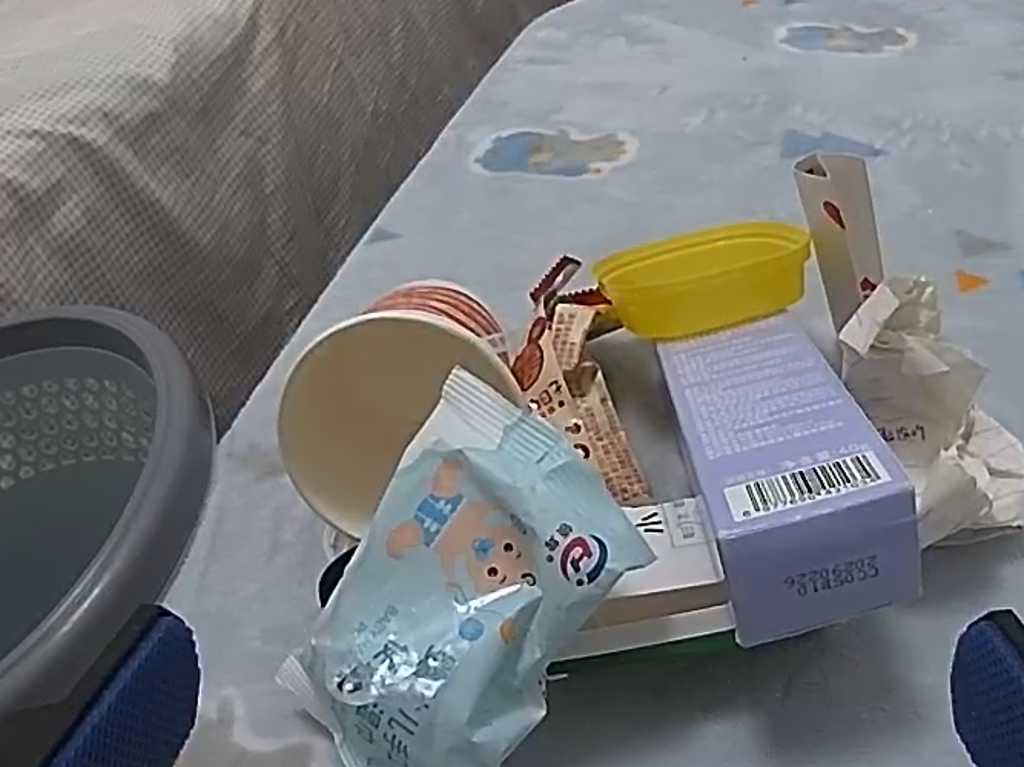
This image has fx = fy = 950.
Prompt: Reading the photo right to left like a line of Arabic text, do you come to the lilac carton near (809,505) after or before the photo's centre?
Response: before

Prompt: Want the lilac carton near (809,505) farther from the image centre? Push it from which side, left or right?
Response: left

